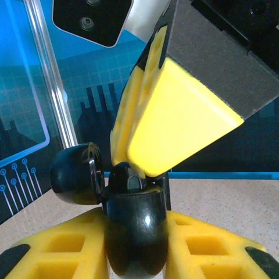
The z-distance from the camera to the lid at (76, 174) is 65 mm.
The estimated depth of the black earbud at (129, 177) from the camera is 67 mm.
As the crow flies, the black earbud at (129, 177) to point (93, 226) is 20 mm.
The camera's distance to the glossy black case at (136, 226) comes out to 60 mm.
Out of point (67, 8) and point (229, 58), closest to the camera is point (229, 58).
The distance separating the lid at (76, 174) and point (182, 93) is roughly 42 mm.
